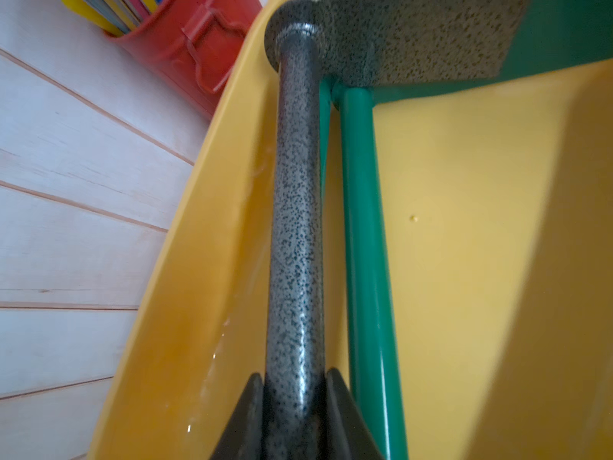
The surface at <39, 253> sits 16.6cm from the camera.
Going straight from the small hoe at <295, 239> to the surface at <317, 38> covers 10.6cm.
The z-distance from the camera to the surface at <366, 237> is 12.7cm.
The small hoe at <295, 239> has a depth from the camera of 9.9cm.
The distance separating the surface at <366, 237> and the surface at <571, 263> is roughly 9.9cm.
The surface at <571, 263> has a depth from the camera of 13.1cm.
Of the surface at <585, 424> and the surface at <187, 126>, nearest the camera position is the surface at <585, 424>.
